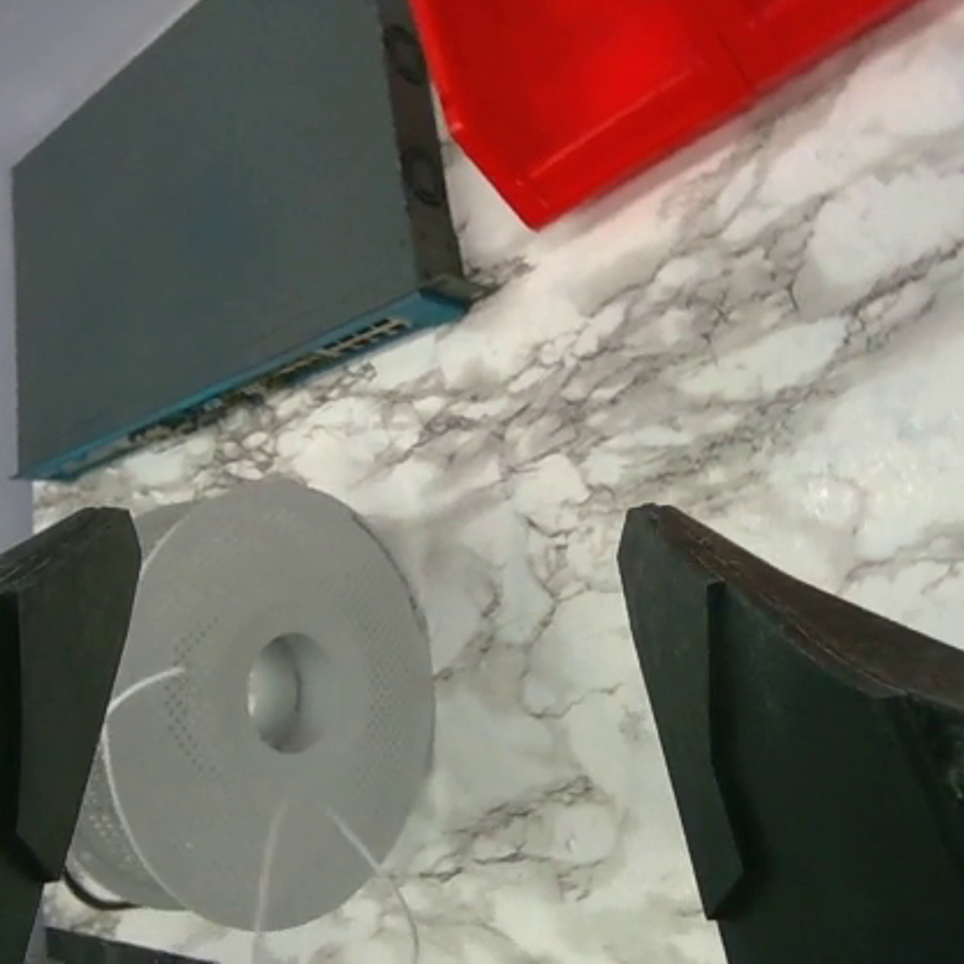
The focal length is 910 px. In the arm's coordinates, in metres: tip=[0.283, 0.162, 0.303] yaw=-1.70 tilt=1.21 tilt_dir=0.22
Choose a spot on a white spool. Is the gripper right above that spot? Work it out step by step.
White spool: at (274, 691)
Spot straight below the gripper: (881, 566)
Error right in the image ≈ -0.259 m
Error up in the image ≈ -0.054 m
Image right, in the arm's axes = (cos(yaw), sin(yaw)) = (cos(-1.70), sin(-1.70)) = (-0.129, -0.992)
Image up, in the arm's axes = (-sin(yaw), cos(yaw)) = (0.992, -0.129)
Move = error right × image right + error up × image up = -0.259 × (-0.129, -0.992) + (-0.054) × (0.992, -0.129) = (-0.020, 0.264) m
Target = tip + move = (0.283, 0.162) + (-0.020, 0.264) = (0.263, 0.426) m
Length of the move = √((-0.020)² + 0.264²) = 0.265 m
Lined up (within 0.02 m)? 0.265 ≥ 0.02, so no
